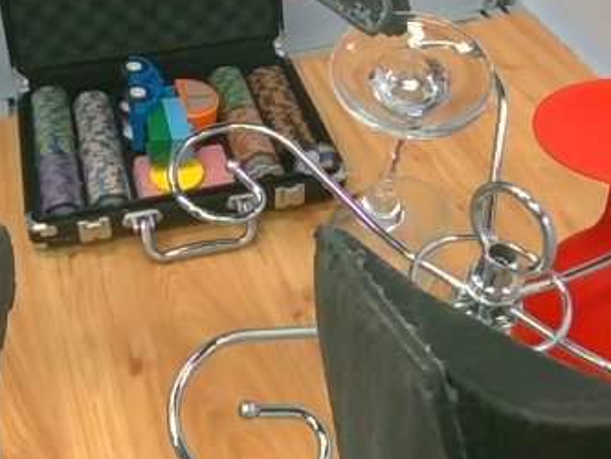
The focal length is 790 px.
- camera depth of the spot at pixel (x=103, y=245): 70.8 centimeters
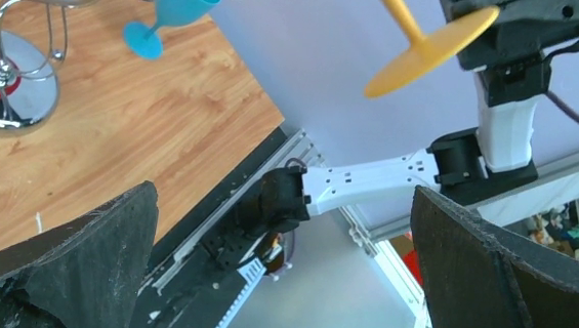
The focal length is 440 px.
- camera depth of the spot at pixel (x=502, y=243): 9.6 centimeters
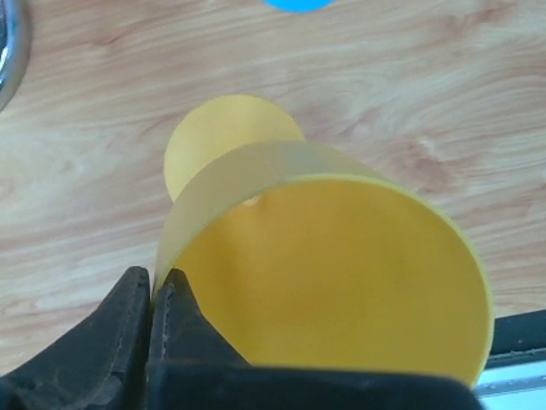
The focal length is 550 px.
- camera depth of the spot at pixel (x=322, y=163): 13.9 centimeters
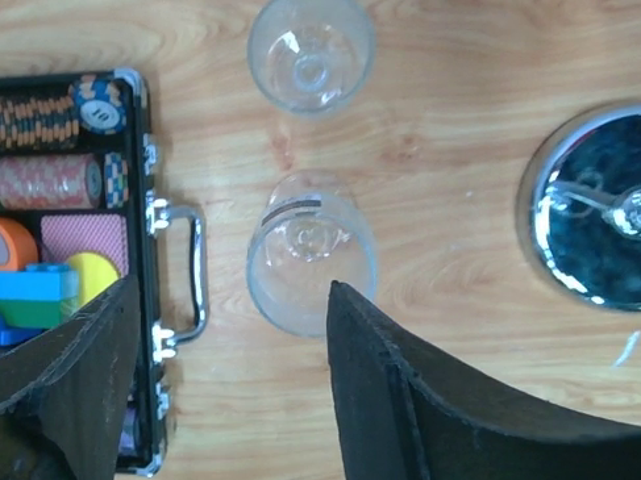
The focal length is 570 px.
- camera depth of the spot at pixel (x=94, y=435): 9.8 centimeters
